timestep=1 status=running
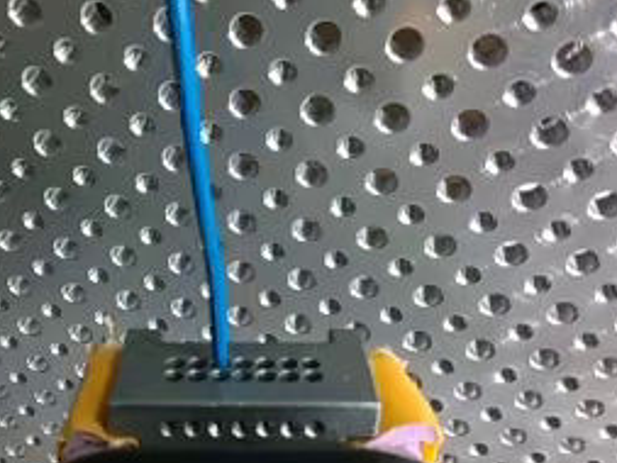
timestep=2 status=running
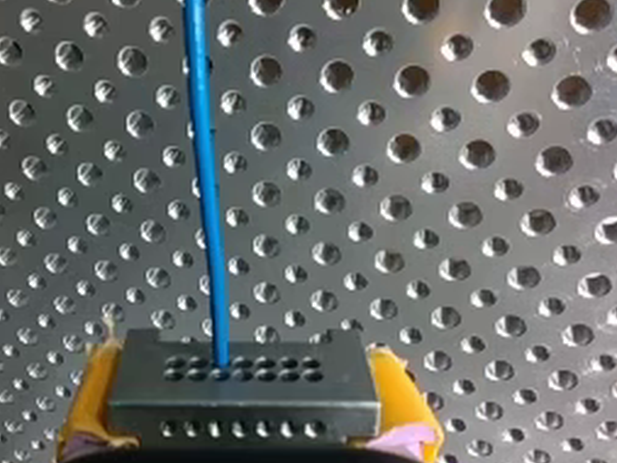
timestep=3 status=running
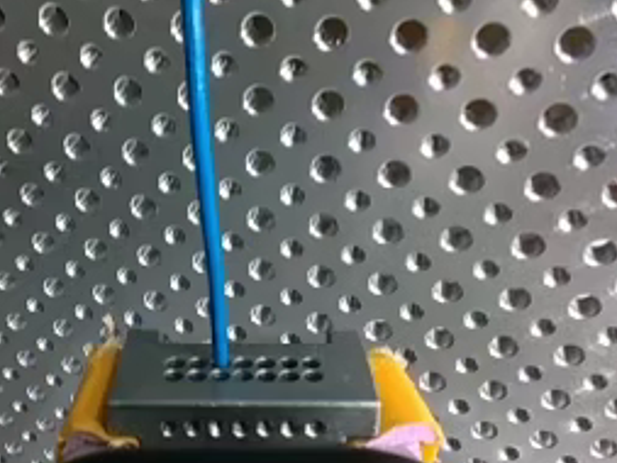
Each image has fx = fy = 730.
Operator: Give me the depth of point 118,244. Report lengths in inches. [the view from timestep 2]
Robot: 10.0 inches from the camera.
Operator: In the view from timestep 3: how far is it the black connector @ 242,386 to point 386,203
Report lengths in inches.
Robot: That's roughly 5.1 inches.
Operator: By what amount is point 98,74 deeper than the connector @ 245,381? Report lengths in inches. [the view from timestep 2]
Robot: About 4.5 inches further away.
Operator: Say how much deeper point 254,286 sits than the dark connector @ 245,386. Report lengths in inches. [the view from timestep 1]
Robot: Roughly 5.5 inches farther from the camera.
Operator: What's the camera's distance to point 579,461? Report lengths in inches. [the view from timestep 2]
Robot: Approximately 10.8 inches.
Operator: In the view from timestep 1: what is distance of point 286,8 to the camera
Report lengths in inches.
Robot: I'd estimate 7.4 inches.
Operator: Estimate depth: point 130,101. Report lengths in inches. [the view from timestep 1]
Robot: Estimated at 8.2 inches.
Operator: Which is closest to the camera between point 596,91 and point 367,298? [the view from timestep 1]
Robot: Looks like point 596,91.
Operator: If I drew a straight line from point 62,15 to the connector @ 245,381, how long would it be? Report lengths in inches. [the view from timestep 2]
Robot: Estimated: 5.8 inches.
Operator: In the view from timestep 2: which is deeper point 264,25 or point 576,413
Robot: It would be point 576,413.
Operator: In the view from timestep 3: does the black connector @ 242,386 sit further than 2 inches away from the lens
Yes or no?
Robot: Yes
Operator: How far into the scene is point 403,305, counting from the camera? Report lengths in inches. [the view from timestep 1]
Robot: 9.5 inches.
